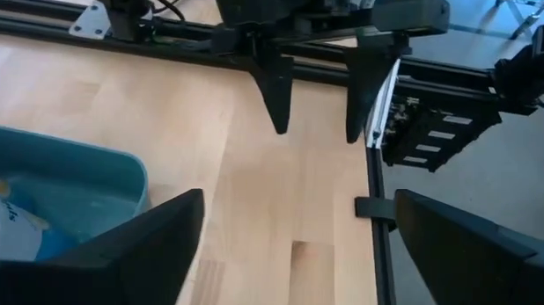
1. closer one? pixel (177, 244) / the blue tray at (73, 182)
pixel (177, 244)
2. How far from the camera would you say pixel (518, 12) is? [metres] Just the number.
2.16
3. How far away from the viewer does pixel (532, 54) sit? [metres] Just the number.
0.39
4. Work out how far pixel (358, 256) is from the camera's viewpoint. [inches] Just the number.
12
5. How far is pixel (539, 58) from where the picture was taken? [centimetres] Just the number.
39
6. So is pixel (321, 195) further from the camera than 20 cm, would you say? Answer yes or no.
yes
